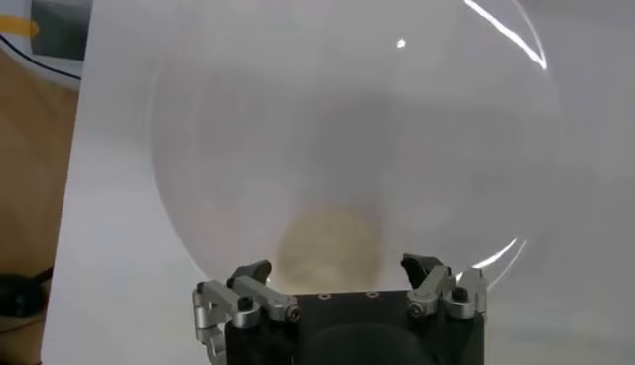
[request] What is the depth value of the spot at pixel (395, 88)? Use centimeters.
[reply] 27.5
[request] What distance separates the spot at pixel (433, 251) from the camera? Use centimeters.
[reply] 27.7
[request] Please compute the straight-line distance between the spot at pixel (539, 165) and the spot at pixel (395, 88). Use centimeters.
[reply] 13.8
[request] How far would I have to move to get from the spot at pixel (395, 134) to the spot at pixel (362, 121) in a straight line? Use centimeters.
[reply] 3.0
